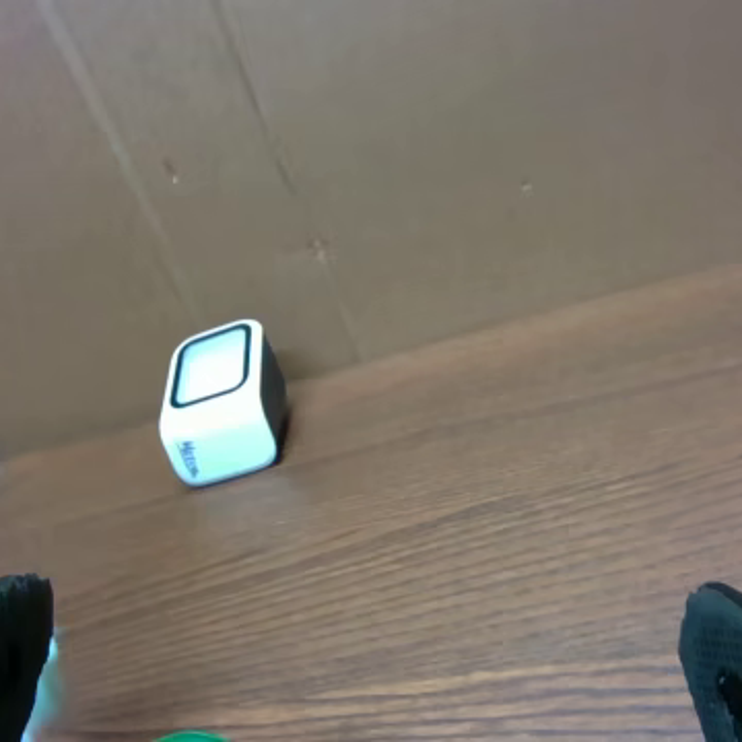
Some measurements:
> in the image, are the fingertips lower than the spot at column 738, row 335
Yes.
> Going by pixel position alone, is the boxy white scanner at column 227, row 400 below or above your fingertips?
In the photo, the boxy white scanner at column 227, row 400 is above the fingertips.
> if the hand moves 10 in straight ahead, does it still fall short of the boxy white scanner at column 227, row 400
Yes.
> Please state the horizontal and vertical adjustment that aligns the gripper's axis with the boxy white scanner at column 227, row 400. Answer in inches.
The gripper should go 4.4 in left and 6.7 in down.
